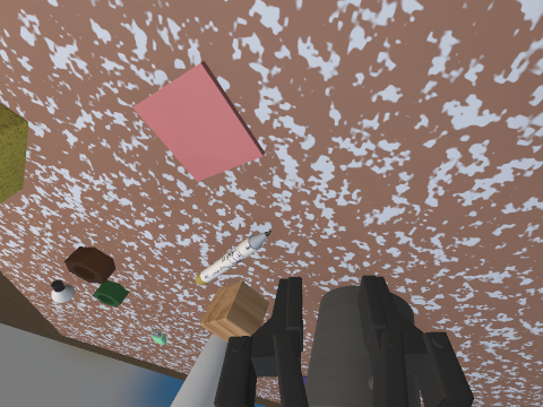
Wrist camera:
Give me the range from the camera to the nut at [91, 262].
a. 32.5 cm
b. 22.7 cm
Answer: a
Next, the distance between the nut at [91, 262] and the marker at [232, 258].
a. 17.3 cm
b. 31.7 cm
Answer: a
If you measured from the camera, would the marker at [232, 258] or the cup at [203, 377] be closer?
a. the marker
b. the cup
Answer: a
